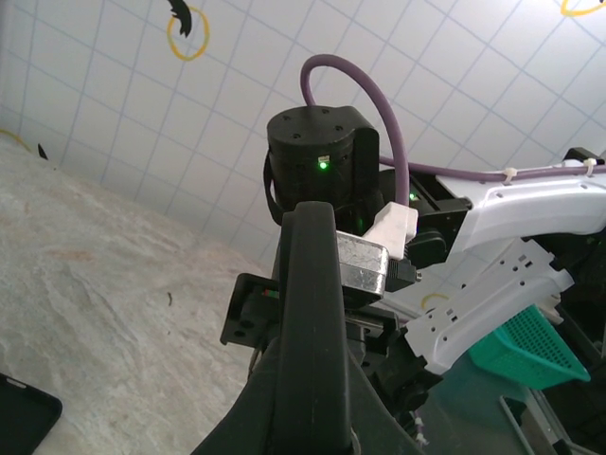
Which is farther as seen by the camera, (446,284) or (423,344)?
(446,284)

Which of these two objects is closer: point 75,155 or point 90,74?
point 90,74

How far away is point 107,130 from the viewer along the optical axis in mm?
678

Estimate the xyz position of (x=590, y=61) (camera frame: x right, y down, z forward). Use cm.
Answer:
(47.5, -27.7, 60.5)

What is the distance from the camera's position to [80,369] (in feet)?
1.308

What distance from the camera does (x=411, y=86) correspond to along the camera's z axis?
0.630 meters

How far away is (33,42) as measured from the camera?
60.7 cm

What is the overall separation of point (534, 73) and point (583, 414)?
99.36 inches

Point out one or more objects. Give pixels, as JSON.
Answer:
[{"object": "green basket", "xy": [530, 346]}]

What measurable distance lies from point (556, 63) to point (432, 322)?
49.0 cm

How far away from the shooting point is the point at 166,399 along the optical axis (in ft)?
1.376

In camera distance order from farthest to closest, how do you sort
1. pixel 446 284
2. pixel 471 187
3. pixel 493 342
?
pixel 446 284 > pixel 493 342 > pixel 471 187

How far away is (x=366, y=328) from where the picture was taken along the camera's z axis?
0.215 m

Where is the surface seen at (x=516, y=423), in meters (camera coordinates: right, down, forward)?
(0.416, 0.375, 0.711)

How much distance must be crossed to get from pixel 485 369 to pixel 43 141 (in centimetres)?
101.2

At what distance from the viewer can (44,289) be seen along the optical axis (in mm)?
448

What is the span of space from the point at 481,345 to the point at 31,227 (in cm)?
85.1

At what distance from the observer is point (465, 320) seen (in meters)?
0.441
